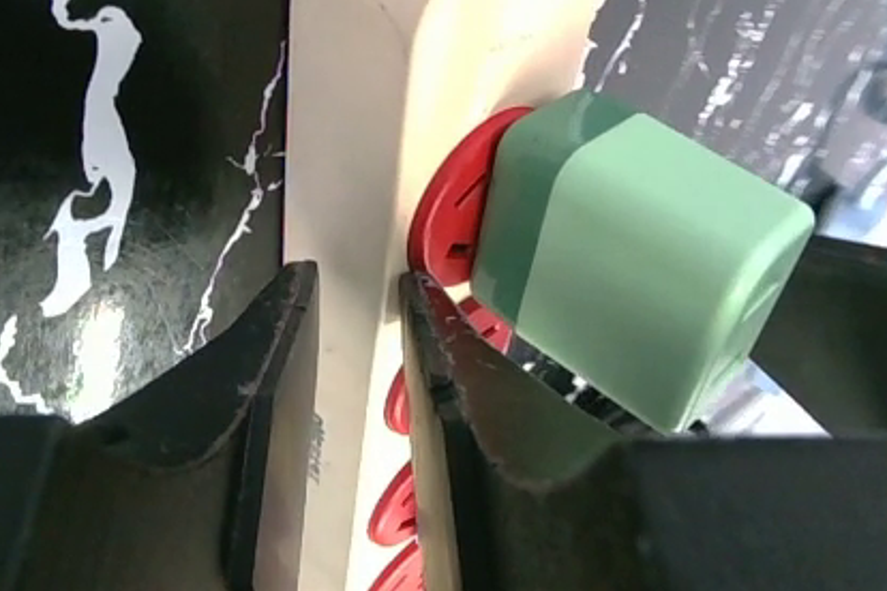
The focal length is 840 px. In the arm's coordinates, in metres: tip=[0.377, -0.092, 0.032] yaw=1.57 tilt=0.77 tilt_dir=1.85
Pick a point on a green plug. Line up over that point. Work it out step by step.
Green plug: at (635, 253)
Spot straight below the gripper: (357, 282)
Offset right in the image ≈ 0.019 m
Offset up in the image ≈ 0.023 m
Image right, in the arm's axes = (cos(yaw), sin(yaw)) = (cos(1.57), sin(1.57)) = (0.001, 1.000)
Image up, in the arm's axes = (-sin(yaw), cos(yaw)) = (-1.000, 0.001)
Move = offset right × image right + offset up × image up = 0.019 × (0.001, 1.000) + 0.023 × (-1.000, 0.001) = (-0.023, 0.019) m
New position = tip + move = (0.377, -0.092) + (-0.023, 0.019) = (0.354, -0.073) m
Length of the move = √((-0.023)² + 0.019²) = 0.030 m
Lined up before moving (within 0.02 m)? 0.030 ≥ 0.02, so no
